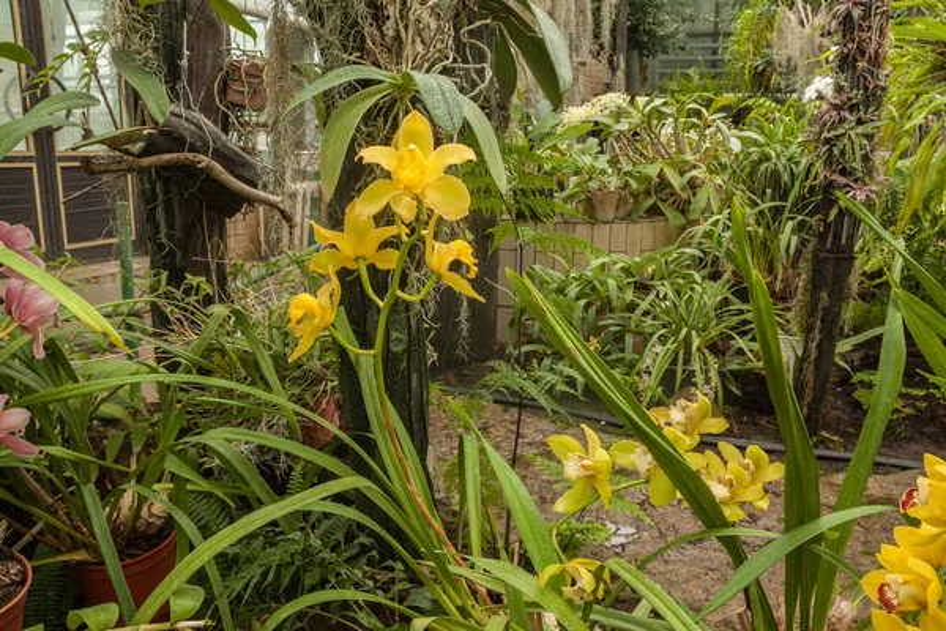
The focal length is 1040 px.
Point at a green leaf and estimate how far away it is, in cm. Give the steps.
Pixel: (237, 535)
Endpoints: (133, 620), (363, 478)
Span in the image = √((363 − 133)² + (620 − 478)²) = 270 px
Physical span ≈ 37.2 cm
Depth = focal length × physical span ÷ span in the image = 1040 × 37.2 ÷ 270 = 143.3 cm
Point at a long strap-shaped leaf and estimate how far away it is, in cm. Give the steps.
Pixel: (787, 426)
Endpoints: (740, 205), (806, 628)
Span in the image = √((806 − 740)² + (628 − 205)²) = 428 px
Physical span ≈ 57.9 cm
Depth = focal length × physical span ÷ span in the image = 1040 × 57.9 ÷ 428 = 140.7 cm
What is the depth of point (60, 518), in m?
1.895
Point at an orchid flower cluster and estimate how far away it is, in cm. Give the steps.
Pixel: (409, 213)
Endpoints: (292, 358), (459, 144)
Span in the image = √((459 − 292)² + (358 − 144)²) = 271 px
Physical span ≈ 38.4 cm
Depth = focal length × physical span ÷ span in the image = 1040 × 38.4 ÷ 271 = 147.4 cm
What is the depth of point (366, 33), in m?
1.949
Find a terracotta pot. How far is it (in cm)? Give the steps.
Pixel: (133, 573)
Endpoints: (82, 590), (175, 562)
Span in the image = √((175 − 82)² + (590 − 562)²) = 97 px
Physical span ≈ 17.7 cm
Depth = focal length × physical span ÷ span in the image = 1040 × 17.7 ÷ 97 = 189.8 cm
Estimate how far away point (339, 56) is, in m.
1.979
